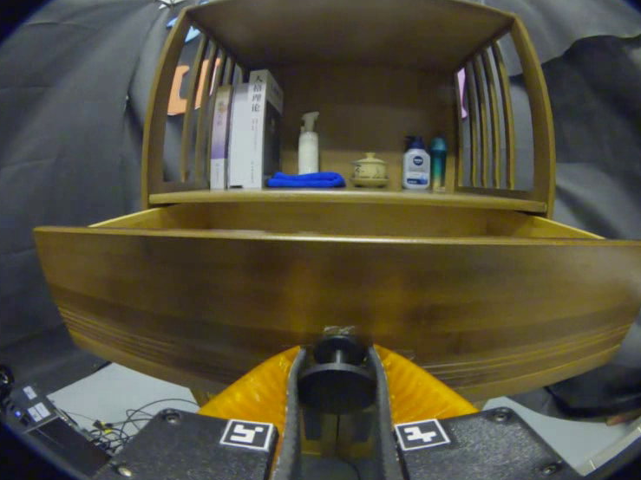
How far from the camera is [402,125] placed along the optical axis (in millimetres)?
584

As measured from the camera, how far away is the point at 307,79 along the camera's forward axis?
57.5cm

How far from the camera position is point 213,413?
74 mm

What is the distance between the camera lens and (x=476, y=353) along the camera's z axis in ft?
0.44

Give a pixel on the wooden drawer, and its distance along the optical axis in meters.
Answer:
[343, 296], 0.132 meters

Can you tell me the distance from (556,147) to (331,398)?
3.603 feet

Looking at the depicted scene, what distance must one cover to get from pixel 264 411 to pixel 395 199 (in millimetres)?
265

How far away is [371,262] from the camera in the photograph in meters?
0.13

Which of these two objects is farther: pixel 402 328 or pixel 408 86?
pixel 408 86

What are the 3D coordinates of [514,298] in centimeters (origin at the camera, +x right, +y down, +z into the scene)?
(10.9, 3.8, 12.6)

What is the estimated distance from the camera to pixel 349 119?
59.3cm

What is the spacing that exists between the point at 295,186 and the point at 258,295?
385mm

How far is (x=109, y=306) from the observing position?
0.14 meters

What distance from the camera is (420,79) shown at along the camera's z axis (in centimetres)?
54.7

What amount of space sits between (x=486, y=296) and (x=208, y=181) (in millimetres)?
505

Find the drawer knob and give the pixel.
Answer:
(337, 375)

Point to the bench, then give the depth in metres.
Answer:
(347, 197), 0.296 metres

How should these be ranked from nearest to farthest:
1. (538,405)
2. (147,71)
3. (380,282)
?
(380,282) → (538,405) → (147,71)

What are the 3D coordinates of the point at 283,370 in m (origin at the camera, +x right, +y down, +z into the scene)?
(-0.018, 0.067, 0.112)

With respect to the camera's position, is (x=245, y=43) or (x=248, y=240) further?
(x=245, y=43)
